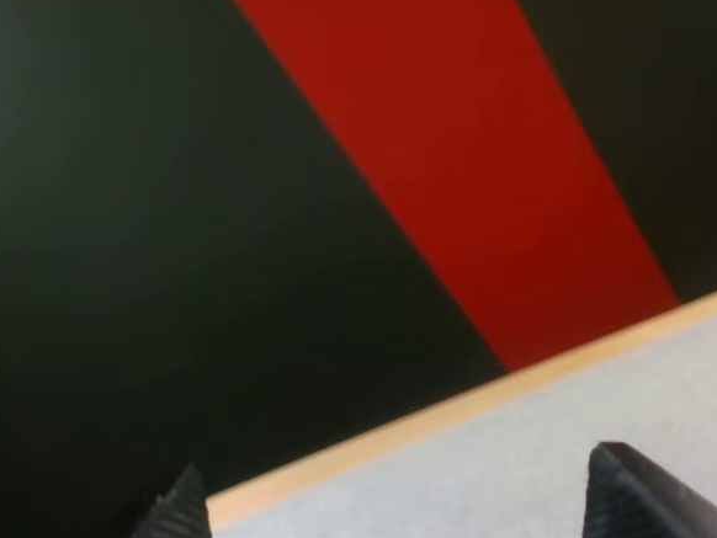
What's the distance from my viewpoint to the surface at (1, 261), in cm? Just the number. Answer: 73.5
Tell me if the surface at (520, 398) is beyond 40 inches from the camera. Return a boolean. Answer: False
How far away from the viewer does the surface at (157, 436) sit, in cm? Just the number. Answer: 91.1
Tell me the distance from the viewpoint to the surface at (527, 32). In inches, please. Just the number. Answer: 29.1
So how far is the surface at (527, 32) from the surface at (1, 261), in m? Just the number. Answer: 0.558
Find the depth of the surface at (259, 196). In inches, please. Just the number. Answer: 30.7
